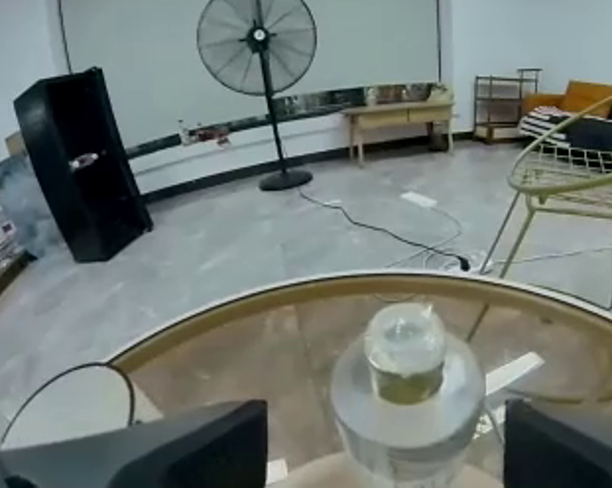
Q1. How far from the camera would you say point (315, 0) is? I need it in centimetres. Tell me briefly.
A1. Point (315, 0) sits 232 cm from the camera.

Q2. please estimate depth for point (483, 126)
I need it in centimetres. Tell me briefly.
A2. Measured from the camera, point (483, 126) is 267 cm away.

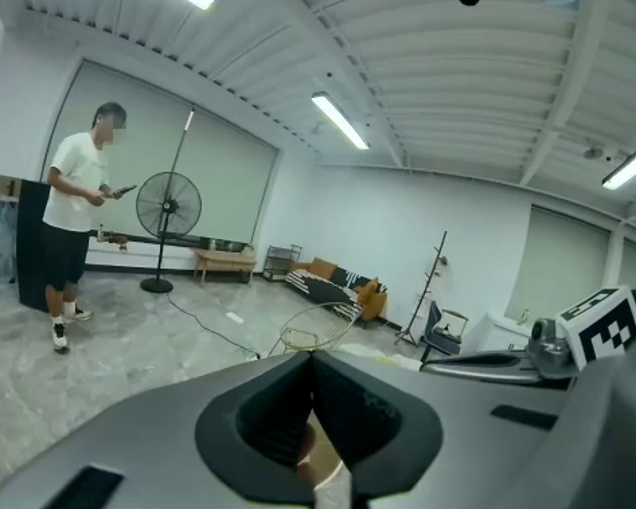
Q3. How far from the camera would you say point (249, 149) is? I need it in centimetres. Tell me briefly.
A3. Point (249, 149) sits 331 cm from the camera.

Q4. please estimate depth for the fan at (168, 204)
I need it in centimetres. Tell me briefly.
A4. Measured from the camera, the fan at (168, 204) is 198 cm away.

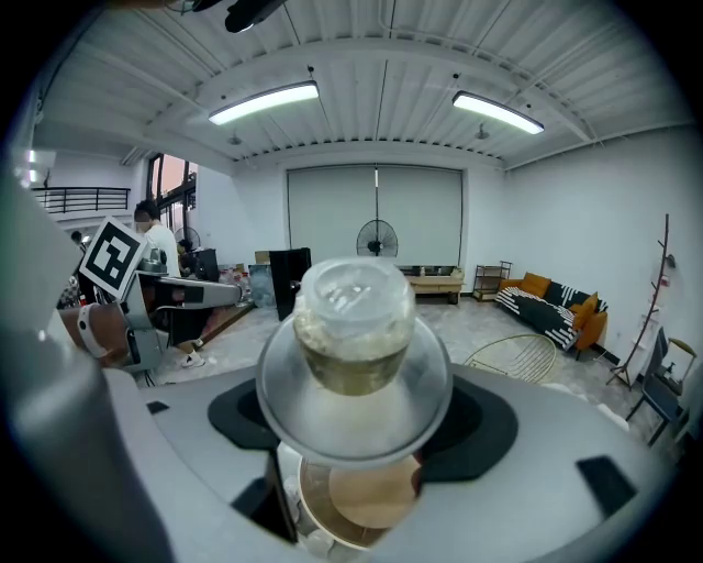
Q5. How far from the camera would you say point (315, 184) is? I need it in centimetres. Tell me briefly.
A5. Point (315, 184) sits 289 cm from the camera.

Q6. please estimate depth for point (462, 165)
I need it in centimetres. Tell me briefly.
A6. Measured from the camera, point (462, 165) is 250 cm away.

